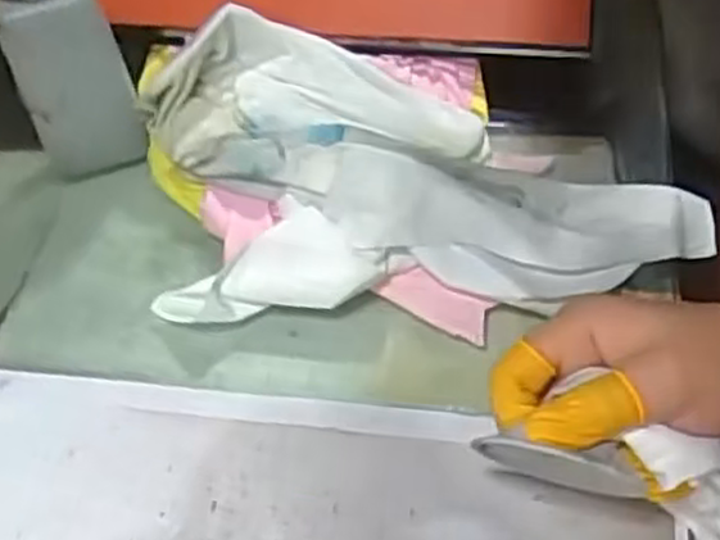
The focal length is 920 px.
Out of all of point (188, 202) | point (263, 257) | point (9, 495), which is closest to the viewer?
point (9, 495)

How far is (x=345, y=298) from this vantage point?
1.413 feet

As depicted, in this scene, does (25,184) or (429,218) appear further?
(25,184)

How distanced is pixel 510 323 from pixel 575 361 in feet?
0.333

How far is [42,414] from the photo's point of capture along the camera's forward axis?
0.420 metres

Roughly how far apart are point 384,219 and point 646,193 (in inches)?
5.34

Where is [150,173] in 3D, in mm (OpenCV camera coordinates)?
(-114, -54, 520)

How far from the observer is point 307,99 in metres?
0.506

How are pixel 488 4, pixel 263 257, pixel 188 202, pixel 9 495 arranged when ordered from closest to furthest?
pixel 9 495 → pixel 263 257 → pixel 188 202 → pixel 488 4

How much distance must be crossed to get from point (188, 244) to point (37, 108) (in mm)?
105

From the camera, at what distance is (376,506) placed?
1.214ft

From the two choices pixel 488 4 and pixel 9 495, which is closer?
pixel 9 495

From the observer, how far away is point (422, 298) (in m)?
0.435

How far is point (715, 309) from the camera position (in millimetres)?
336

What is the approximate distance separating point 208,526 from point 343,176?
17.6 cm

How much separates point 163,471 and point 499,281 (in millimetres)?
170

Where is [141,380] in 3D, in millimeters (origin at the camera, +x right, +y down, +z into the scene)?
(-97, 49, 428)

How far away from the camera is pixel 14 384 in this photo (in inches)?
17.02

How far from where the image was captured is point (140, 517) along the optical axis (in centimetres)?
37.9

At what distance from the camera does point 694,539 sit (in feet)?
1.136

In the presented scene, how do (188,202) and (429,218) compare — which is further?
(188,202)

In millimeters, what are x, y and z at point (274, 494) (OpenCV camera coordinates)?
(-34, 90, 379)

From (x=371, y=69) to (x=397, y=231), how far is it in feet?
0.460
